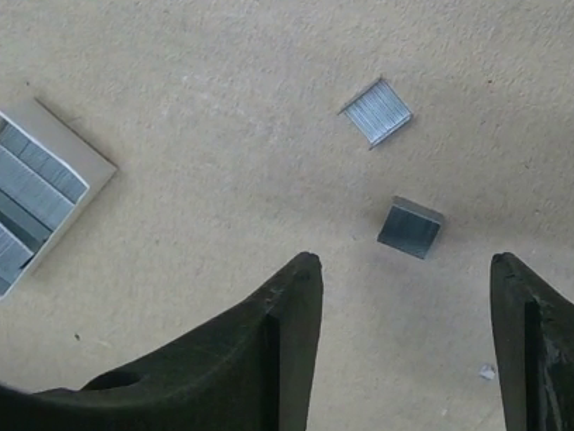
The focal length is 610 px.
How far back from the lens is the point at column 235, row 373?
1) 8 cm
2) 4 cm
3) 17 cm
1) 8 cm
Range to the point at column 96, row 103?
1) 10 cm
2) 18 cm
2) 18 cm
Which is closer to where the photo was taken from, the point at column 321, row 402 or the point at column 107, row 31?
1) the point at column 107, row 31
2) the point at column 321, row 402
1) the point at column 107, row 31
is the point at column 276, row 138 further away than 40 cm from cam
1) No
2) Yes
1) No
